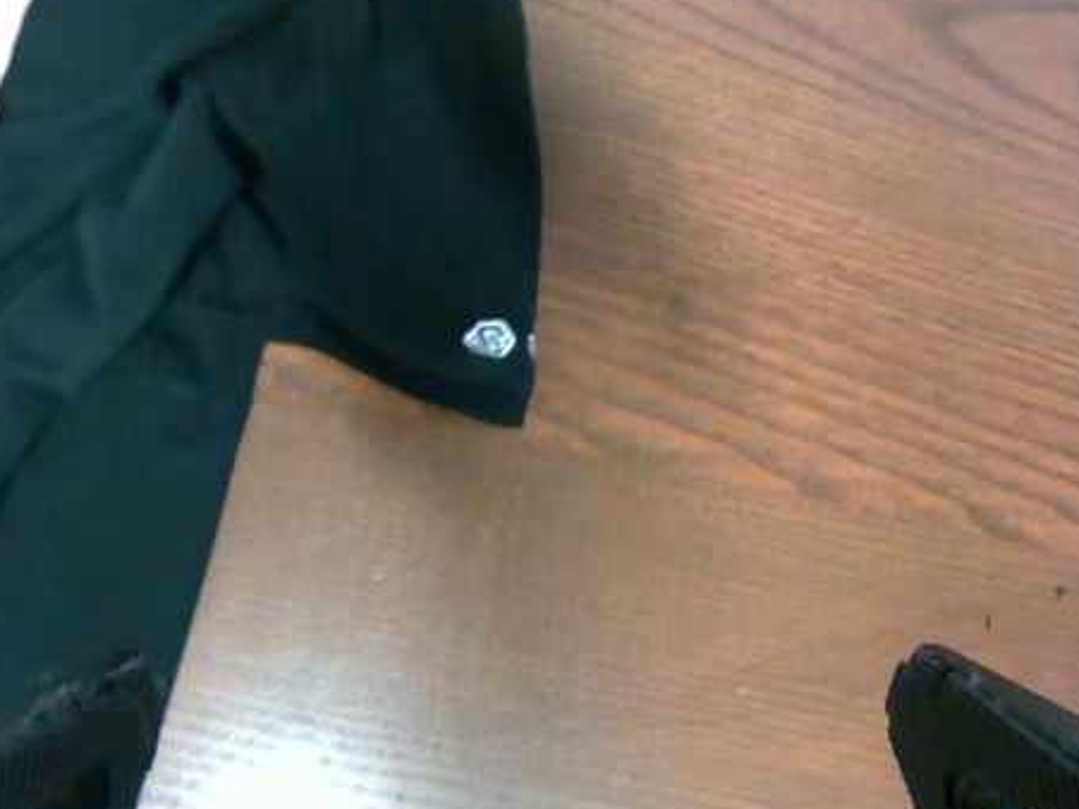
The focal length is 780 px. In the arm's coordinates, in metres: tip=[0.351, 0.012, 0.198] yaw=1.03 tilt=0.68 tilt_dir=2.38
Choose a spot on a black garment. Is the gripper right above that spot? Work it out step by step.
Black garment: at (242, 185)
Going straight down, the gripper lands at: (426, 611)
Offset right in the picture ≈ -0.076 m
Offset up in the picture ≈ 0.157 m
Picture right, in the arm's axes = (cos(yaw), sin(yaw)) = (cos(1.03), sin(1.03)) = (0.515, 0.857)
Picture up, in the arm's axes = (-sin(yaw), cos(yaw)) = (-0.857, 0.515)
Move = offset right × picture right + offset up × picture up = -0.076 × (0.515, 0.857) + 0.157 × (-0.857, 0.515) = (-0.174, 0.016) m
Target = tip + move = (0.351, 0.012) + (-0.174, 0.016) = (0.177, 0.028) m
Length of the move = √((-0.174)² + 0.016²) = 0.175 m
Lined up (within 0.02 m)? 0.175 ≥ 0.02, so no
